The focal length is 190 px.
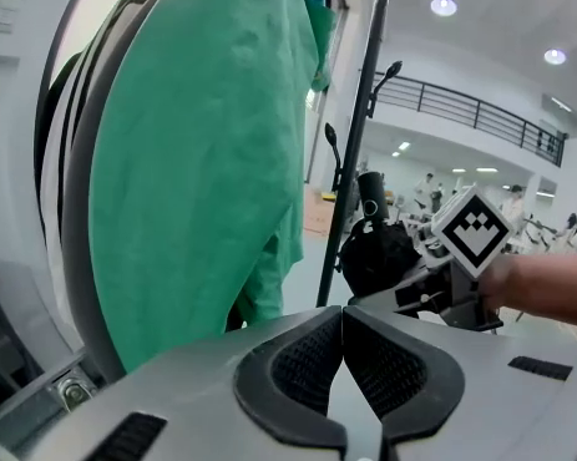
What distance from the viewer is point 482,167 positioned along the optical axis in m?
2.890

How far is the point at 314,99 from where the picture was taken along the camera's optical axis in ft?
9.916

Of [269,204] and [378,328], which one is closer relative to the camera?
[378,328]

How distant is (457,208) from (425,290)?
9.7cm

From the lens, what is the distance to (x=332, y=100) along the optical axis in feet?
9.918

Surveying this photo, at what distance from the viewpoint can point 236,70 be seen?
0.078 meters

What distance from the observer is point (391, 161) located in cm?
395.9

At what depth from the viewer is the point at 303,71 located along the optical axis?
0.472 ft

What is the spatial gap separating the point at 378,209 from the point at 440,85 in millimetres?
5392

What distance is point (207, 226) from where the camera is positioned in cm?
10.1

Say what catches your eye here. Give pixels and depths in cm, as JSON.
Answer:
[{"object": "umbrella", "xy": [376, 251], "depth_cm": 20.5}, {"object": "pole", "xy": [352, 145], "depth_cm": 27.6}]

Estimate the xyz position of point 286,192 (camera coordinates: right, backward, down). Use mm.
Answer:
(-2, -111, -22)

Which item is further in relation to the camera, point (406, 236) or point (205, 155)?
point (406, 236)

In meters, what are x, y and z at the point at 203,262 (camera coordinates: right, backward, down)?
(-0.048, -0.108, 0.018)

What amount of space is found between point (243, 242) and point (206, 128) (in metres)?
0.063

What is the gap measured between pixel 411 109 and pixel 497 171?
9.153 ft

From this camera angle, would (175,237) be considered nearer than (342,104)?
Yes

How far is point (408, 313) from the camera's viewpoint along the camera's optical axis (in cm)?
17.8
